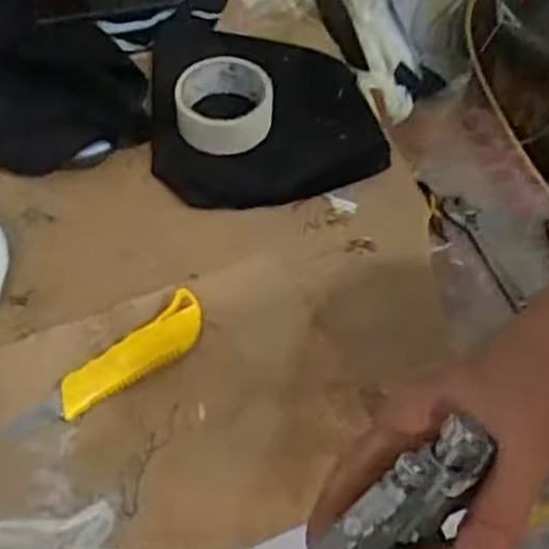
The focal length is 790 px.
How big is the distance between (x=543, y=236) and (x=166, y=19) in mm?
1032

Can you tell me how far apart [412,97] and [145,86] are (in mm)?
779

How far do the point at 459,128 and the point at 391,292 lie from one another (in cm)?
105.4

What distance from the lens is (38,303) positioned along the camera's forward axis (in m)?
0.663

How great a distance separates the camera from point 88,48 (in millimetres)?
759

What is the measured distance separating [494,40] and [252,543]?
4.082 ft

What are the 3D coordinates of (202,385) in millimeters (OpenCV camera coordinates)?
(-56, 85, 614)

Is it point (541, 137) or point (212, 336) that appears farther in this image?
point (541, 137)

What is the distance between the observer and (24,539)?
1.824 feet

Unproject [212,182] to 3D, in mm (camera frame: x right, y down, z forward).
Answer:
(-58, -87, 735)

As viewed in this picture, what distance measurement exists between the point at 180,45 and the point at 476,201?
3.108ft

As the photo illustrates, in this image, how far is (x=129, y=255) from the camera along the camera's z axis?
0.677 m

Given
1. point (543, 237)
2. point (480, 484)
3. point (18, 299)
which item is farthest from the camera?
point (543, 237)

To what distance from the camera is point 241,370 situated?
2.050 ft

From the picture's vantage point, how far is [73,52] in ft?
2.478

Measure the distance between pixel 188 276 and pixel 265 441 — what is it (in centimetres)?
15.7

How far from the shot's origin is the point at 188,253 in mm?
682

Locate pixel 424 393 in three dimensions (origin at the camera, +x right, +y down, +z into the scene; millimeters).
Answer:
(64, 51, 355)

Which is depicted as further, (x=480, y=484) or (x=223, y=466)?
(x=223, y=466)

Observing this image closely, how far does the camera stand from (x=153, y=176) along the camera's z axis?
2.316 ft

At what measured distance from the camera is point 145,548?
557 mm

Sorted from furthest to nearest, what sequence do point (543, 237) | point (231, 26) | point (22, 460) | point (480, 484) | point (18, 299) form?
1. point (543, 237)
2. point (231, 26)
3. point (18, 299)
4. point (22, 460)
5. point (480, 484)

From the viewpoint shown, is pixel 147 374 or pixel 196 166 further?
pixel 196 166
